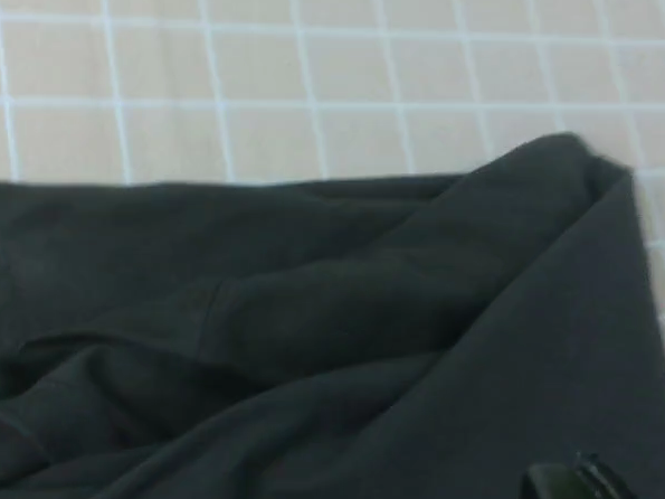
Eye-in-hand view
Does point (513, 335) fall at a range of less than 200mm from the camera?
no

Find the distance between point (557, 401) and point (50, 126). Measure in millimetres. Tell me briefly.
About 247mm apart.

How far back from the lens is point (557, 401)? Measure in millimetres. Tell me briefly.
438mm or so.

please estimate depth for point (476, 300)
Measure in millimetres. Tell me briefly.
430mm or so.

